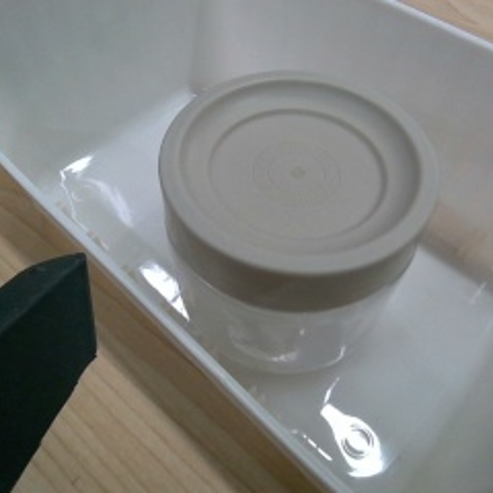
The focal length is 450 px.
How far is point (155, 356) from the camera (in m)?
0.186
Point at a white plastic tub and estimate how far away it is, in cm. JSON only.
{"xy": [411, 420], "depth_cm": 17.2}
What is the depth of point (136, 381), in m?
0.180
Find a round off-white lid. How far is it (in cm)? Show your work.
Pixel: (300, 169)
Opposite edges: (163, 191), (436, 191)
Apparent span = 436 - 163 = 273 px
Physical span ~ 7.3 cm
Depth = focal length * physical span / apparent span = 450 * 7.3 / 273 = 12.0 cm
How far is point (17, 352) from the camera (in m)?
0.067
